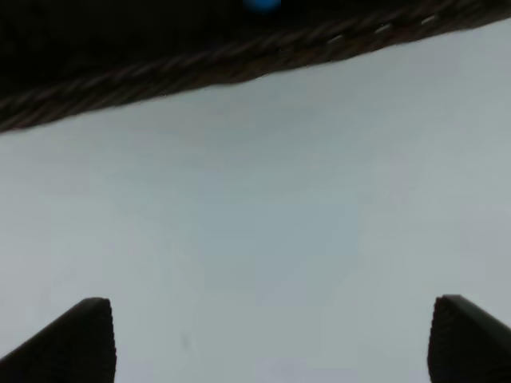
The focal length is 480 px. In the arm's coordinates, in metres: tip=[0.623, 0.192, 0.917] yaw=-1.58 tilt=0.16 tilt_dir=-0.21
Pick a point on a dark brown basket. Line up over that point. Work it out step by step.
Dark brown basket: pixel (78, 56)
Where the gripper would land: (253, 169)
Error right in the picture ≈ -0.100 m
Error up in the picture ≈ 0.069 m
Picture right, in the arm's axes = (cos(yaw), sin(yaw)) = (cos(-1.58), sin(-1.58)) = (-0.009, -1.000)
Picture up, in the arm's axes = (-sin(yaw), cos(yaw)) = (1.000, -0.009)
Move = error right × picture right + error up × picture up = -0.100 × (-0.009, -1.000) + 0.069 × (1.000, -0.009) = (0.070, 0.099) m
New position = tip + move = (0.623, 0.192) + (0.070, 0.099) = (0.693, 0.291) m
Distance to move = √(0.070² + 0.099²) = 0.121 m
Lined up before moving (within 0.02 m)? 0.121 ≥ 0.02, so no
